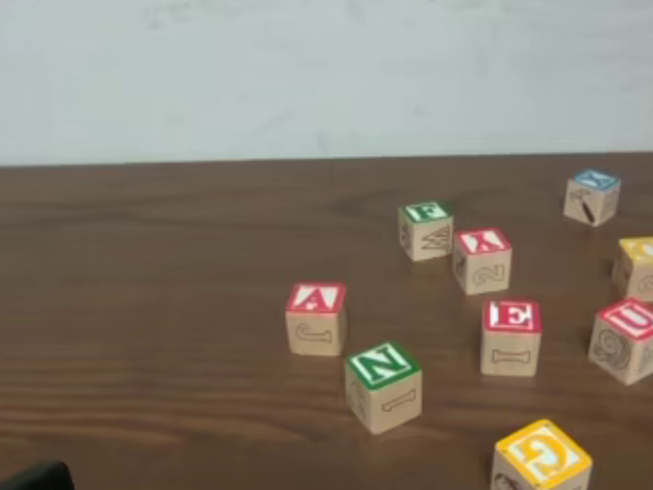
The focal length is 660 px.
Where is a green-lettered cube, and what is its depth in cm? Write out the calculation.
Position in the image: (384, 370)
Edges: (347, 402), (420, 373)
Apparent size = √((420 - 347)² + (402 - 373)²) = 79 px
Real size ≈ 4.1 cm
Distance from the camera = focal length × real size / apparent size = 660 × 4.1 / 79 = 34.3 cm
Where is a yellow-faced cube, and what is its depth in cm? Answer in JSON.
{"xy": [647, 264], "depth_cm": 39.7}
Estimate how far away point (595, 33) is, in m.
0.562
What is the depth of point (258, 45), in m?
0.567
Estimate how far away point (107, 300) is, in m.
0.427
